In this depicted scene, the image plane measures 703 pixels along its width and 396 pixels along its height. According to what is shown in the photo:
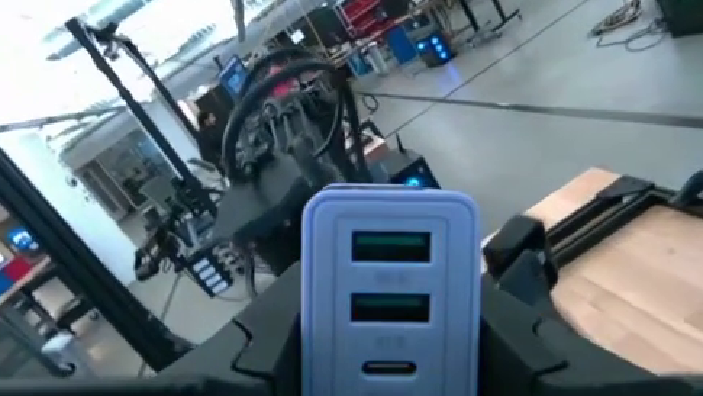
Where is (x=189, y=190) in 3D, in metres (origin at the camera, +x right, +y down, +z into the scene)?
(-0.775, -0.034, 2.218)

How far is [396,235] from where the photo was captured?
77 mm

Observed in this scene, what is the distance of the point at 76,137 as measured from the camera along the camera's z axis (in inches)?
180.31

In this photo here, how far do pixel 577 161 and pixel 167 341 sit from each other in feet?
8.21

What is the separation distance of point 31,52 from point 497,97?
14.187 feet

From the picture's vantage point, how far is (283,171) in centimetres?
28.4

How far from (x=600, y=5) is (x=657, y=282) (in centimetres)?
500.9

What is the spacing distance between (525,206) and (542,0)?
162.89 inches

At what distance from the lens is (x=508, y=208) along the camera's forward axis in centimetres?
259.3

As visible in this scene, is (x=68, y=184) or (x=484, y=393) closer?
(x=484, y=393)

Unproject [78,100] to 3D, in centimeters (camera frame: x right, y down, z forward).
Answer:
(-269.7, -96.1, 453.6)

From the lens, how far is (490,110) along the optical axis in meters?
4.07

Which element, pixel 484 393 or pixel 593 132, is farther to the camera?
pixel 593 132

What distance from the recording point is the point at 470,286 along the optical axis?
0.254 feet

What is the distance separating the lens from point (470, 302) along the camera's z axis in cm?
7.7

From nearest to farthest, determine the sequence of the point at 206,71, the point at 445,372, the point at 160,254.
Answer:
the point at 445,372 → the point at 160,254 → the point at 206,71

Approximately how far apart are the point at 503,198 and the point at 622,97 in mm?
1029

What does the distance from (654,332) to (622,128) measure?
8.091ft

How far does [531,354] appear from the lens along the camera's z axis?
6.5cm

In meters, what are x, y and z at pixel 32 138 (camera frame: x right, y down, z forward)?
(-3.103, -0.578, 4.431)

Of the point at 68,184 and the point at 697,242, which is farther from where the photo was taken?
the point at 68,184

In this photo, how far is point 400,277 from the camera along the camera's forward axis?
0.08m

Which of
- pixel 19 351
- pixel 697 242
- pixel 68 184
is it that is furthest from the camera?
pixel 68 184
